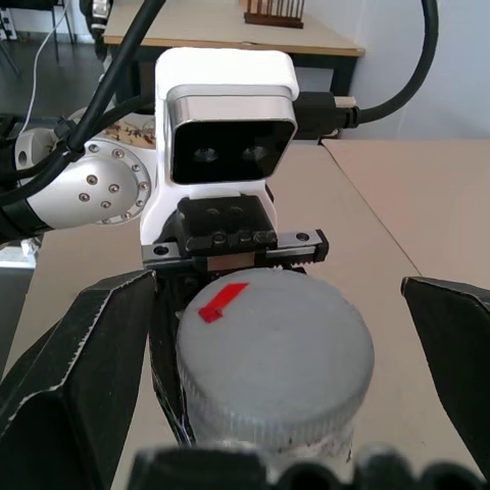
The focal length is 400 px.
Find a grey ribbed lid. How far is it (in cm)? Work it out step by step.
Pixel: (275, 352)
Opposite edges: (176, 345), (371, 378)
Apparent size = sqrt((371 - 176)^2 + (378 - 345)^2) = 198 px
Physical size: about 4.5 cm
Distance = focal length * physical size / apparent size = 400 * 4.5 / 198 = 9.1 cm
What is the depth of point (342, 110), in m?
0.15
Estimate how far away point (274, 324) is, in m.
0.10
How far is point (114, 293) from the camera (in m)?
0.08
